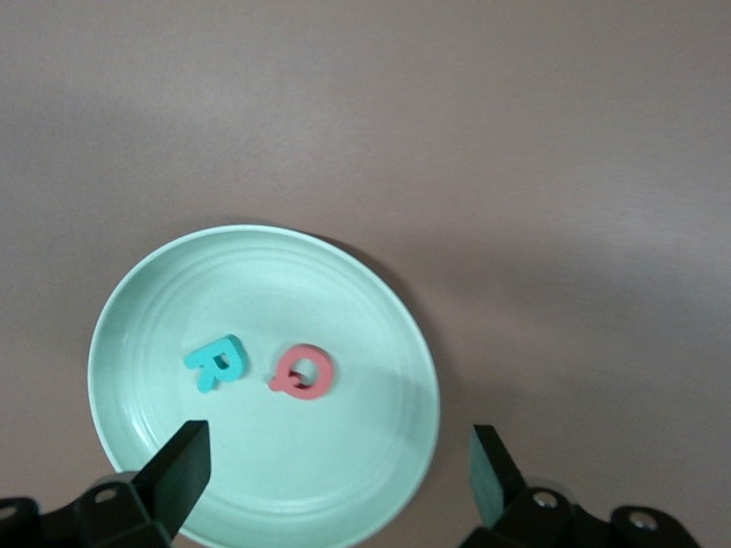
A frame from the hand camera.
In the photo, does the green plate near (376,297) appear to the left of the hand? Return a boolean.
Answer: False
Tool tip moves 0.055 m along its heading. Still short of the green plate afterwards? Return a boolean.
Answer: True
